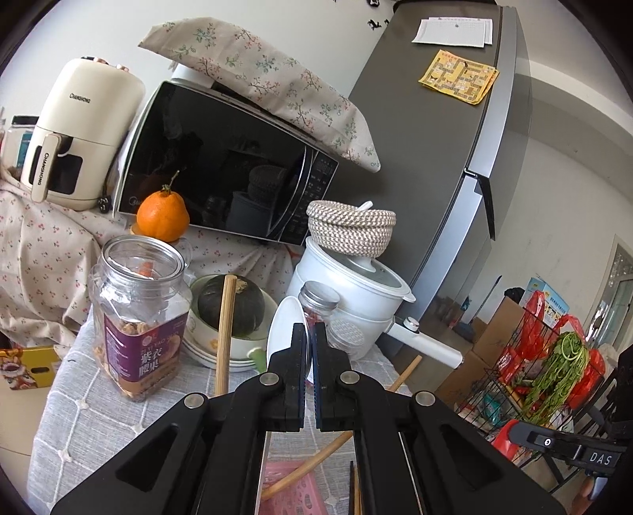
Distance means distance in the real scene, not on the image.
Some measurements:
the spot at x=348, y=418 to the spot at x=424, y=255 straight line	605 mm
distance from camera to the spot at x=490, y=288	2208 mm
greater camera distance (the spot at x=208, y=153, the spot at x=175, y=116)	the spot at x=208, y=153
the spot at x=424, y=255 farther than the spot at x=348, y=418 by	524 mm
the spot at x=208, y=153 to the spot at x=388, y=176 dist	524 mm
depth at the spot at x=388, y=176	679 mm
the spot at x=151, y=87 z distance from camera	343 mm
3D distance between the spot at x=151, y=87 and the spot at x=490, y=288	3126 mm
